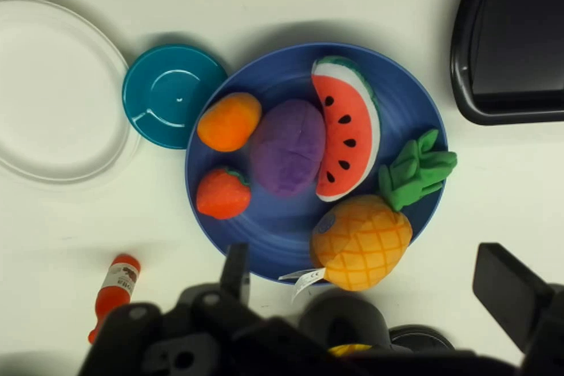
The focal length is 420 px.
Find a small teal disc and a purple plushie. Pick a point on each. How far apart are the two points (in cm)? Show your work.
Small teal disc: at (168, 97), depth ≈ 39.0 cm
Purple plushie: at (286, 148), depth ≈ 35.4 cm
Offset across the image ≈ 12.1 cm
Depth offset = 39.0 - 35.4 = 3.6 cm
Total distance = sqrt(offset across the image^2 + depth offset^2) = sqrt(12.1^2 + 3.6^2) = 12.6 cm
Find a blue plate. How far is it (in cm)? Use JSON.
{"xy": [277, 234], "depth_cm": 46.7}
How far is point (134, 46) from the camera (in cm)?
37.9
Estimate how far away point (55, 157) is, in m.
0.421
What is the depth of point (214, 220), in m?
0.436
